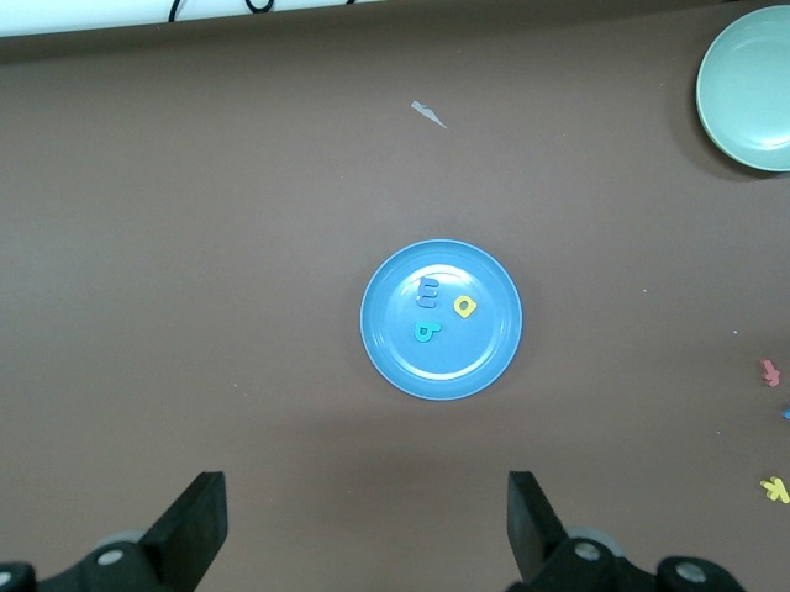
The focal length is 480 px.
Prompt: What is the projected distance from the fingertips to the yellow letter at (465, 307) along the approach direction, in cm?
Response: 44.0 cm

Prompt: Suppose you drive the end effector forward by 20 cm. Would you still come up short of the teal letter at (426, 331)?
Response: yes

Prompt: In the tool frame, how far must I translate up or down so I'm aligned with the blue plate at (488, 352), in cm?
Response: down by 3.9 cm

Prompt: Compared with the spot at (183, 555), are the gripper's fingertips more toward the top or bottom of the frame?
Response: top

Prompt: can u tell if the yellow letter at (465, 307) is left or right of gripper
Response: right

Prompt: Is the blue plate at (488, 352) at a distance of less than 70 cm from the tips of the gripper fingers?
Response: yes

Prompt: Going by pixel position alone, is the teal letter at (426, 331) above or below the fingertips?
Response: above

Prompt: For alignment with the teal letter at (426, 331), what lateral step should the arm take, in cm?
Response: right by 4.4 cm

